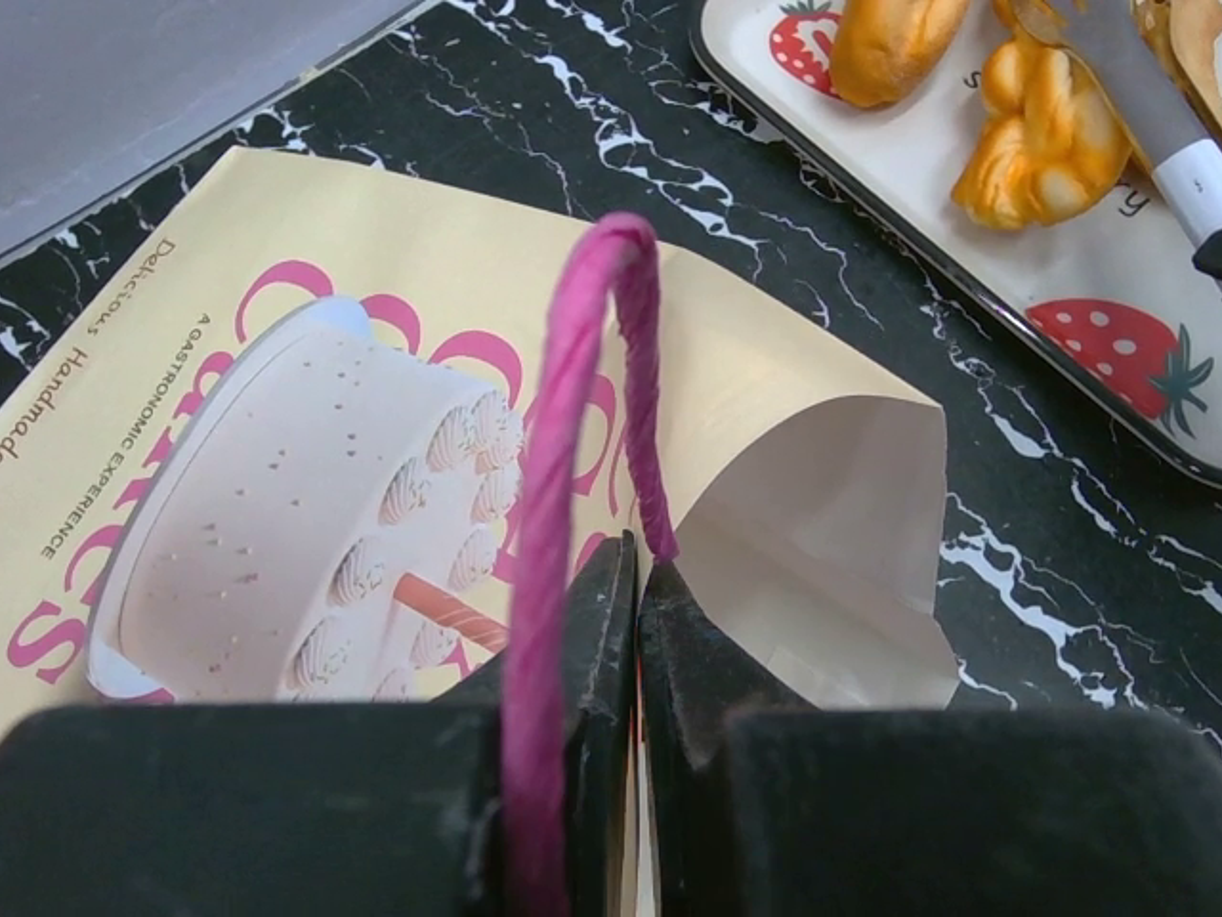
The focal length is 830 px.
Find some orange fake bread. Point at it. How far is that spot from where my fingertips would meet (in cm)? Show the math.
Where the fingertips would meet: at (634, 570), depth ~ 14.9 cm
Orange fake bread: at (888, 42), depth ~ 37.0 cm
Forward = object depth - fingertip depth = 37.0 - 14.9 = 22.1 cm
Right of the fingertips ~ 11.2 cm
Down from the fingertips ~ -21.0 cm
Total distance = sqrt(forward**2 + right**2 + down**2) = sqrt(22.1**2 + 11.2**2 + (-21.0)**2) = 32.5 cm
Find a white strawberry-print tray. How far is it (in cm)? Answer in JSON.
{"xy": [1091, 285], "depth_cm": 37.4}
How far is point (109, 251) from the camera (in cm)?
38.7
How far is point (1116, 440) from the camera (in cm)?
35.5
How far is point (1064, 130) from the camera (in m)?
0.337
